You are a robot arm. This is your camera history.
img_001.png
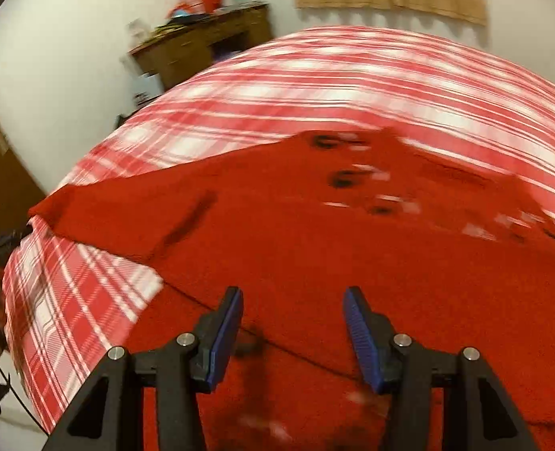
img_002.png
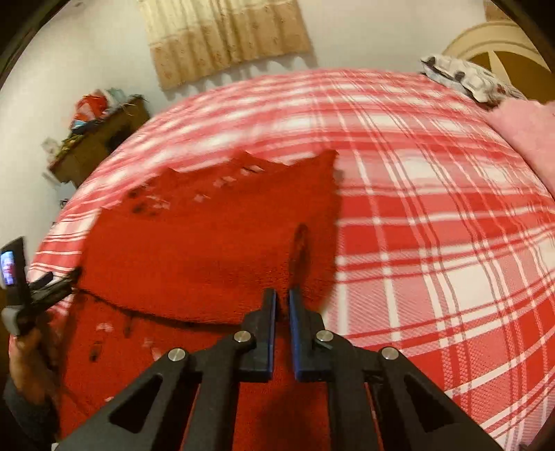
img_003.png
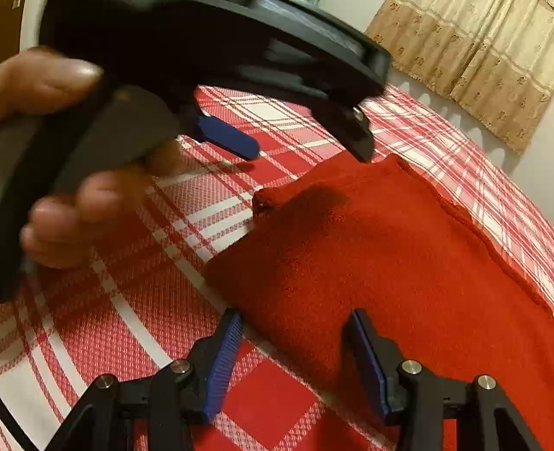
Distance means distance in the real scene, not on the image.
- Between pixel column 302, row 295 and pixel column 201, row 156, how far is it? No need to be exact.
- Looks like 5 inches.
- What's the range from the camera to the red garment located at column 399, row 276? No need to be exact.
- It's 5 inches away.
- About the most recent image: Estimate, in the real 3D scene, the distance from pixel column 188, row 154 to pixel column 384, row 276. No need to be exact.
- Somewhere around 6 inches.
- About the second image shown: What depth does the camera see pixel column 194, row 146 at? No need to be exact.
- 15 inches from the camera.
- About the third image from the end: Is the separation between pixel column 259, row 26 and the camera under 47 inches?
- No.
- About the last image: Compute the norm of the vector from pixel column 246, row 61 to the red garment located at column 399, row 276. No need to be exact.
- That's roughly 5 inches.
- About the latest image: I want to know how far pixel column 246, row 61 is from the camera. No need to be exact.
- I'd say 3 inches.
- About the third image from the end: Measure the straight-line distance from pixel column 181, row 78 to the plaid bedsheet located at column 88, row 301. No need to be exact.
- Estimated: 64 inches.
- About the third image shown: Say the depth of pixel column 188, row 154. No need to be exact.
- Close to 8 inches.
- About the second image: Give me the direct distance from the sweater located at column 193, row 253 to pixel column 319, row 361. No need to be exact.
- They're about 6 inches apart.
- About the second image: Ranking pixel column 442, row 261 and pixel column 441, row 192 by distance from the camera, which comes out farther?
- Pixel column 441, row 192.
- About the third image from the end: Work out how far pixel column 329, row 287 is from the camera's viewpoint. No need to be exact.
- Somewhere near 6 inches.
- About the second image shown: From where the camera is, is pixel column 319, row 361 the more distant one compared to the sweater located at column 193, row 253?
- No.
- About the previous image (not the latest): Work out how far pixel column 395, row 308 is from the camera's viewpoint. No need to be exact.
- 5 inches or so.
